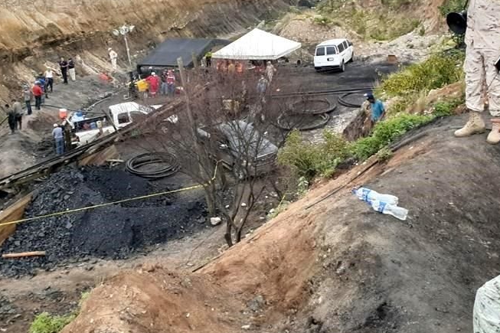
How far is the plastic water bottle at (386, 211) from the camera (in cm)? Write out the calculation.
Edge pixels: (369, 202), (408, 216)
Actual size ≈ 40.1 cm
Apparent size = √((408 - 369)² + (216 - 202)²) = 41 px
Focal length ≈ 520 px
Distance = focal length · actual size / apparent size = 520 · 40.1 / 41 = 508.6 cm
